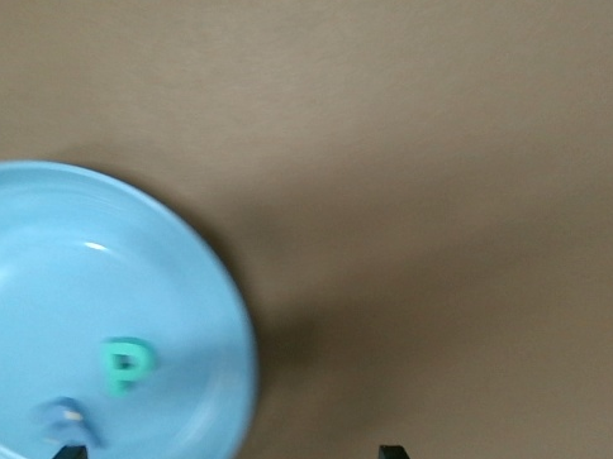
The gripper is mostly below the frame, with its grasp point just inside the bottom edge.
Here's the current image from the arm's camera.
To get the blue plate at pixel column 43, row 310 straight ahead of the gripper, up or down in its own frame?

up

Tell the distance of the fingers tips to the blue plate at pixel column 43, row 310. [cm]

roughly 14.4 centimetres

